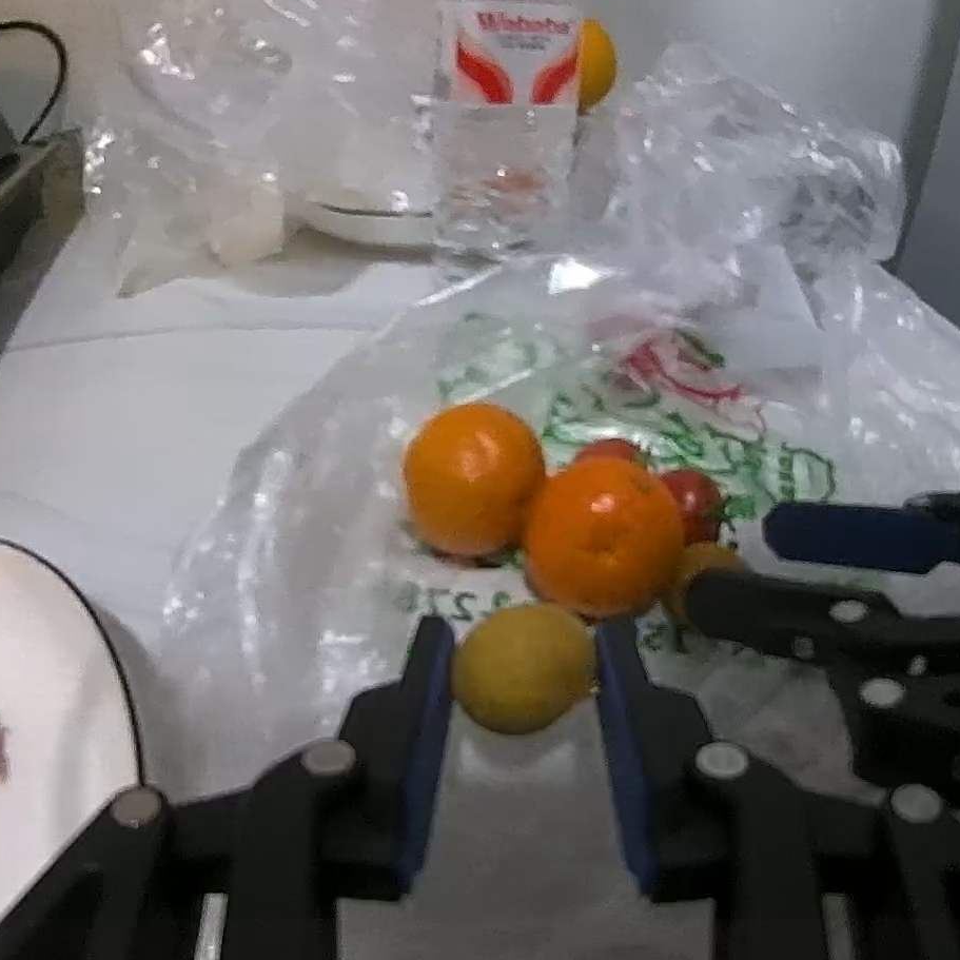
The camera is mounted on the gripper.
Query: What gripper opening do I need for the brown-yellow fruit seen at <527, 661>, in centimeters?
Result: 2.6
Query: So how far away from us is the brown-yellow fruit seen at <527, 661> in this picture, in centimeters?
Result: 10.7
